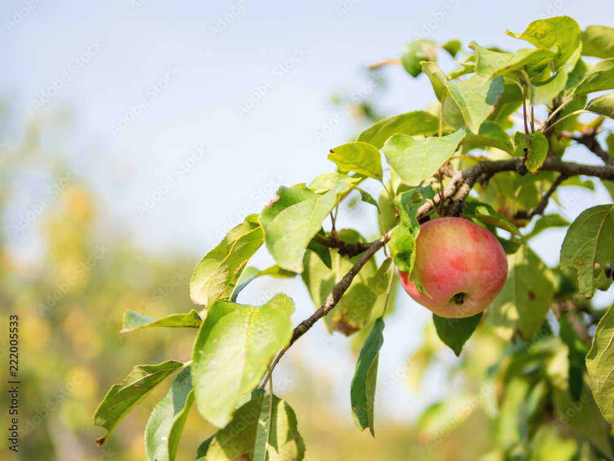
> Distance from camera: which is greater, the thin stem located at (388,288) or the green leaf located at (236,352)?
thin stem
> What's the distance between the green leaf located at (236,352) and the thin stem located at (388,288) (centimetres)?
14.1
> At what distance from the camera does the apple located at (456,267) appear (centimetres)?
32.5
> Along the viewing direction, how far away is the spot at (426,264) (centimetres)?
33.2
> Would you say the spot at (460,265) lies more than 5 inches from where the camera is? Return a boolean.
True
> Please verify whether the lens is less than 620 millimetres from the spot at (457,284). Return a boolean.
True
